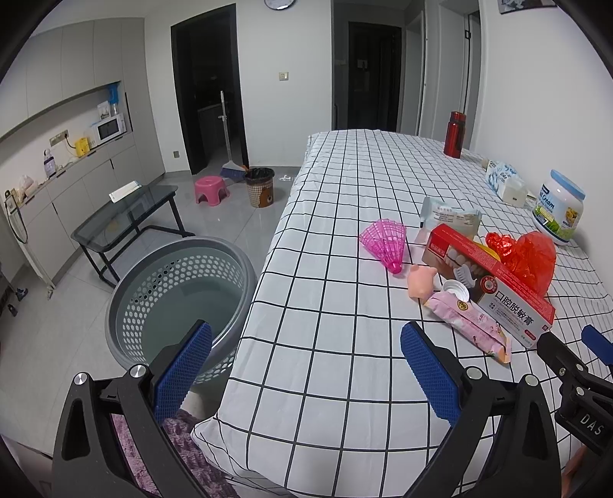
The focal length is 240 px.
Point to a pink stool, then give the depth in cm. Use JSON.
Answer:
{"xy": [211, 190], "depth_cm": 189.7}

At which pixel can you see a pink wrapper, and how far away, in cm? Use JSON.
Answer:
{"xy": [468, 326], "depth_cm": 20.2}

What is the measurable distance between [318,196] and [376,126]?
11.540 ft

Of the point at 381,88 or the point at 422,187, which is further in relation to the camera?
the point at 381,88

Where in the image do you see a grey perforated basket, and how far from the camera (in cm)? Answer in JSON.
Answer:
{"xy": [180, 295], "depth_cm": 43.7}

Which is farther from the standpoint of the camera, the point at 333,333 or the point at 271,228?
the point at 271,228

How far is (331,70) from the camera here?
168.9cm

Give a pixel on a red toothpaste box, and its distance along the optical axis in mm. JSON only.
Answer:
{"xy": [487, 280], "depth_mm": 219}

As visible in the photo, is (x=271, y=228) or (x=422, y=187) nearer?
(x=422, y=187)

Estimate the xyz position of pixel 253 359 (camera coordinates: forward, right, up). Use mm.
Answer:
(206, -51, -106)

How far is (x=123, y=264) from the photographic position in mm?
1402

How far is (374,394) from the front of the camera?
176 millimetres

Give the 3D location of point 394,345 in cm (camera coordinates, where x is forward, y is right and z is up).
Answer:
(21.3, 8.9, -9.7)

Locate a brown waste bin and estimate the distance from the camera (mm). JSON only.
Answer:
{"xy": [259, 188], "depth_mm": 1779}

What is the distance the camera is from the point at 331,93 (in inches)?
72.75

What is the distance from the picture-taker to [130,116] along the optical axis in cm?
178.6

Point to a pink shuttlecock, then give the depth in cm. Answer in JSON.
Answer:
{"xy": [386, 245], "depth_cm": 29.5}

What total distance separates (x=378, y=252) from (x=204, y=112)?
3149 millimetres

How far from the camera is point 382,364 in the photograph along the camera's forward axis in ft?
0.650

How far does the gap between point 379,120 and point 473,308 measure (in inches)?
147.51

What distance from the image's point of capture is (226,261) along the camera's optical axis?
39.6 cm

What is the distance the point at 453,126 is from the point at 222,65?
2.696 meters

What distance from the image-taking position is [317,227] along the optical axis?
37.1cm
